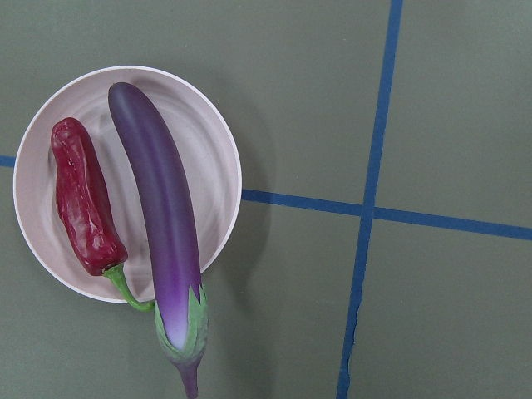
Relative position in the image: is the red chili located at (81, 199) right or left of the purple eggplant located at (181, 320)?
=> Left.
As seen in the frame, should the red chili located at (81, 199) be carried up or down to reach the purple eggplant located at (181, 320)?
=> Down.
